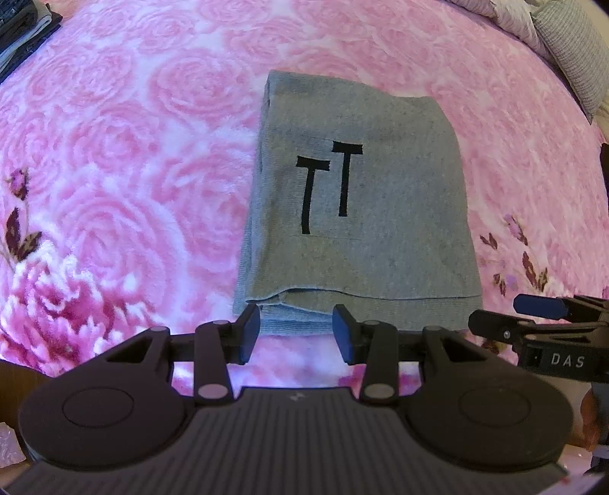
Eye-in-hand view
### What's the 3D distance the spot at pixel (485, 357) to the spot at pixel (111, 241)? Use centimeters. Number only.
26.9

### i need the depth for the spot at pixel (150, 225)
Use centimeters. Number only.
22.5

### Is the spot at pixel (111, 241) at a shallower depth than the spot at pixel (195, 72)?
yes

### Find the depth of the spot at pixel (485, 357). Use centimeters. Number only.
6.9

